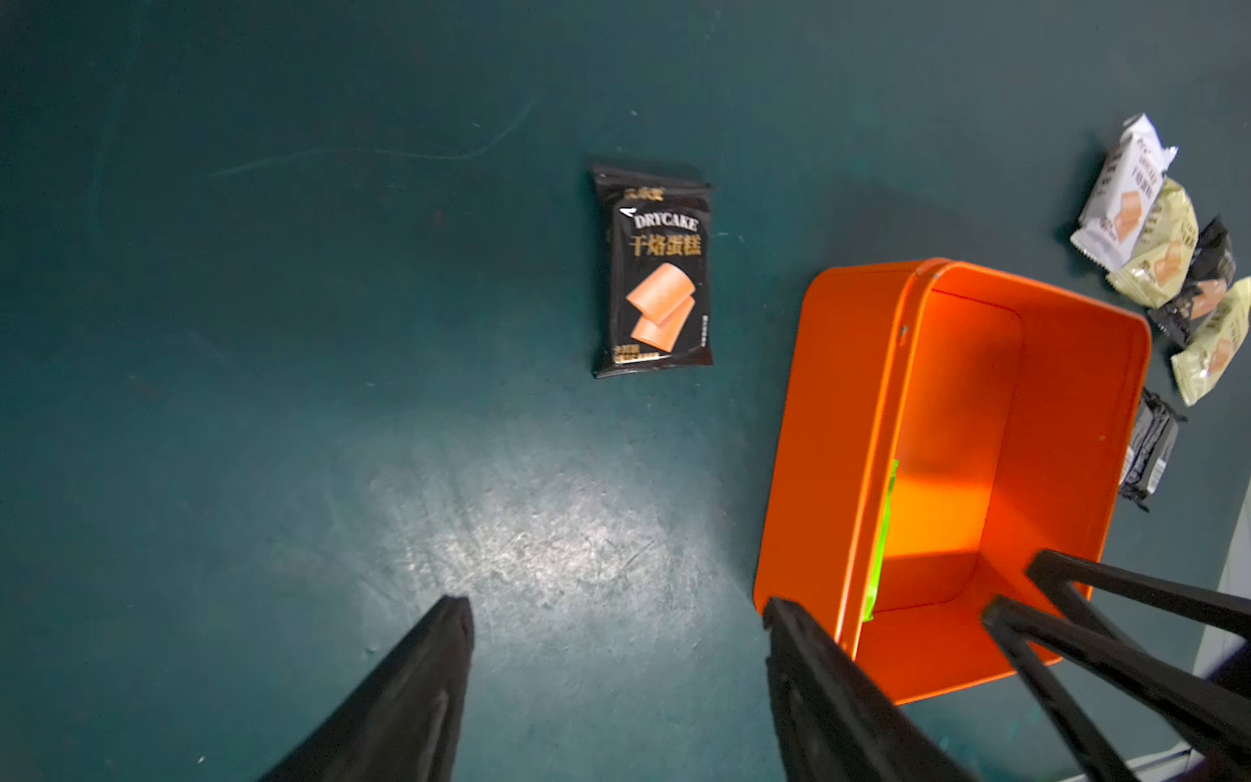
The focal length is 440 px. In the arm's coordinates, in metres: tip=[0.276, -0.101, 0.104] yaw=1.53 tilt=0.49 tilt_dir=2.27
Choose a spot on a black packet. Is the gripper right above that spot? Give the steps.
Black packet: pixel (653, 272)
Spot straight below the gripper: (537, 480)
Offset right in the image ≈ 0.044 m
Offset up in the image ≈ 0.078 m
Image right, in the arm's axes = (cos(yaw), sin(yaw)) = (cos(1.53), sin(1.53)) = (0.041, 0.999)
Image up, in the arm's axes = (-sin(yaw), cos(yaw)) = (-0.999, 0.041)
Move = offset right × image right + offset up × image up = 0.044 × (0.041, 0.999) + 0.078 × (-0.999, 0.041) = (-0.076, 0.047) m
New position = tip + move = (0.276, -0.101) + (-0.076, 0.047) = (0.200, -0.054) m
Distance to move = √((-0.076)² + 0.047²) = 0.089 m
Lined up (within 0.02 m)? 0.089 ≥ 0.02, so no
